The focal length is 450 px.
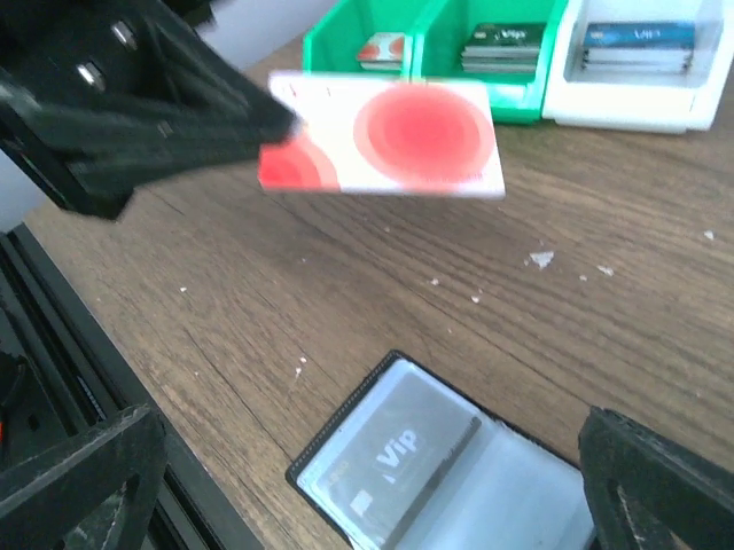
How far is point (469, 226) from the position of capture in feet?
1.165

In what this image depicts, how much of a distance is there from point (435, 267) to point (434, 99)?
18.1cm

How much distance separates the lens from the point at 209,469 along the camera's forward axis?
0.909 feet

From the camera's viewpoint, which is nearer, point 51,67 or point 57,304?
point 51,67

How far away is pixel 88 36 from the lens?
0.486 ft

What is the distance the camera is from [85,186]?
0.552 feet

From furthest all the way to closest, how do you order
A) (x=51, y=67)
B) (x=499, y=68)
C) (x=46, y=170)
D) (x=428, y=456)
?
(x=499, y=68)
(x=428, y=456)
(x=46, y=170)
(x=51, y=67)

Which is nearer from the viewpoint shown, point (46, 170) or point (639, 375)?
point (46, 170)

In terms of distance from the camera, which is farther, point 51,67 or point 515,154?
point 515,154

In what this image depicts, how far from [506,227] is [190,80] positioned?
0.829ft

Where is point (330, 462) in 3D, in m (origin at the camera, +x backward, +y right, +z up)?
(-0.254, -0.019, -0.107)

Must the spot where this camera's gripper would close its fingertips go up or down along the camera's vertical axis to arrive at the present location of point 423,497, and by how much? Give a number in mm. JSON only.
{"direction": "down", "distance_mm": 82}

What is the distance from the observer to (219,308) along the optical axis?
358 mm

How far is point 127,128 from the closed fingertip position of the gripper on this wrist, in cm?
12.4

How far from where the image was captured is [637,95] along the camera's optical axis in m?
0.344

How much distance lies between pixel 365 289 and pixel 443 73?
26.5 centimetres

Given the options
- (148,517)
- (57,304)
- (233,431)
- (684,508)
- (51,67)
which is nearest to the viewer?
(684,508)

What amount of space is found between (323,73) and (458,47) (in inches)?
5.88

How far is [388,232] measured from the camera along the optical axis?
1.215ft

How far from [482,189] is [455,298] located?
0.558ft

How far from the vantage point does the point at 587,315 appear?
0.287 meters

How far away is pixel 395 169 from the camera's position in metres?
0.155

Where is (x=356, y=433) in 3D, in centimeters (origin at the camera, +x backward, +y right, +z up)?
(-26.1, -0.5, -9.3)

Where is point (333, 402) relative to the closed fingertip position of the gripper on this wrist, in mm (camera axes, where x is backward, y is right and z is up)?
(-192, -22, -48)

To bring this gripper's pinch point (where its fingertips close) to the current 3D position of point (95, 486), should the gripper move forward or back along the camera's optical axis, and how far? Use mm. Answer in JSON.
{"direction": "back", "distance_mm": 23}

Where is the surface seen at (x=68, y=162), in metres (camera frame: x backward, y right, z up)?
(-0.161, -0.108, 0.041)

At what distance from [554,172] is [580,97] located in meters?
0.062
